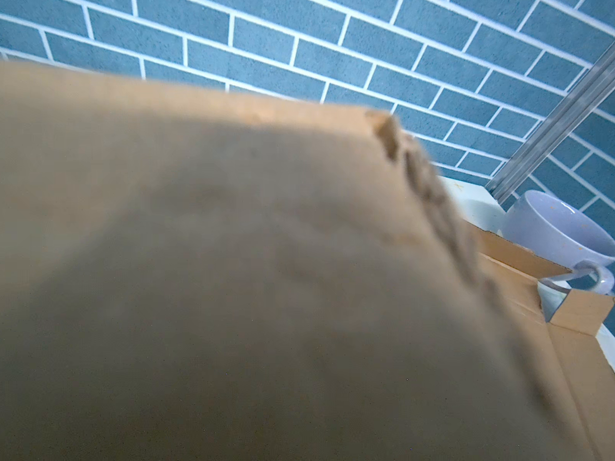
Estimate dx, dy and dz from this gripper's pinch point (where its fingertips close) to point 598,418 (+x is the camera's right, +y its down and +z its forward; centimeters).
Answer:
(27.8, 11.0, 15.8)

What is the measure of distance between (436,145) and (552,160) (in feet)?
0.707

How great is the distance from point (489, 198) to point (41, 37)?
0.777 metres

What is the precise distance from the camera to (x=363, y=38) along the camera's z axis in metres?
0.398

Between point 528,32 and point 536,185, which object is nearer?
point 528,32

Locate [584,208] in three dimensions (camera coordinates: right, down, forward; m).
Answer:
(0.465, -0.035, 0.464)

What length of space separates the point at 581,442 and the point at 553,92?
0.508 metres

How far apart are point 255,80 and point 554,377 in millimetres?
513

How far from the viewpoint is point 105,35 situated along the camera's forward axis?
36.4 cm

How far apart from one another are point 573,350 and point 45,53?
77.6 cm

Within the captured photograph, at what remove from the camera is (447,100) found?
47.3 centimetres

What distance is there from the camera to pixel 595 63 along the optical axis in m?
0.460

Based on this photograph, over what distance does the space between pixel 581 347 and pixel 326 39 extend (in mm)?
489

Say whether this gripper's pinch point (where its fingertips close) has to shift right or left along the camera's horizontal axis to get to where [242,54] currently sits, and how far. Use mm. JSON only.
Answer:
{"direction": "left", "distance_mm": 93}

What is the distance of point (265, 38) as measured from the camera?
0.385 m

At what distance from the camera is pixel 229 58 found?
0.397 m

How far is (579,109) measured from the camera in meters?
0.478

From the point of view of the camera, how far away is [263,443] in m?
0.106

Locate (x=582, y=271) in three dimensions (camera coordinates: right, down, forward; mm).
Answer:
(317, 44, 316)

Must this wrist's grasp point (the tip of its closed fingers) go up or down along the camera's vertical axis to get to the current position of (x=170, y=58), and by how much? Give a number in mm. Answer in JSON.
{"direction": "up", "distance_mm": 295}

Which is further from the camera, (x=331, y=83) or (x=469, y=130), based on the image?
(x=469, y=130)

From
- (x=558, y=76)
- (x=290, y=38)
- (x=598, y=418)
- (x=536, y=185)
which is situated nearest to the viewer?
(x=598, y=418)

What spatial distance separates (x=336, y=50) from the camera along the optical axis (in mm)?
404

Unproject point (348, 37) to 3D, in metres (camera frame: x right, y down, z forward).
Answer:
(0.058, -0.263, 0.395)

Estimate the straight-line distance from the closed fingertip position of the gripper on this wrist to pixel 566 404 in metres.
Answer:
0.311

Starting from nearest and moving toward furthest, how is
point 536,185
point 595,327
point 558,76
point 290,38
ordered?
point 595,327
point 290,38
point 558,76
point 536,185

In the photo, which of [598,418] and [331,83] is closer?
[598,418]
